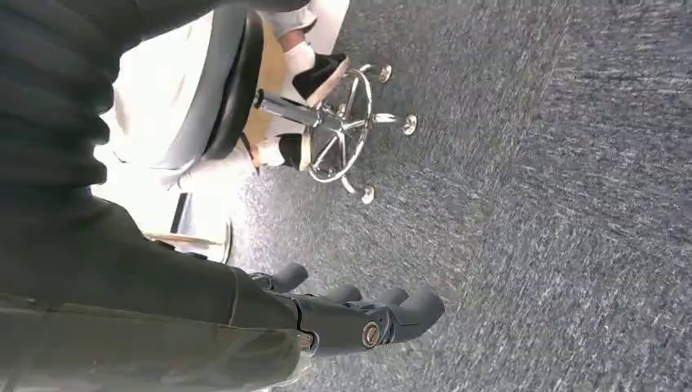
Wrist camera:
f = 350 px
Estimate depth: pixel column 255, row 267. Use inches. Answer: 63.3 in
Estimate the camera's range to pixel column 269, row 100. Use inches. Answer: 35.1 in
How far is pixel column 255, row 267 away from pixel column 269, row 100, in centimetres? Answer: 93.5 cm
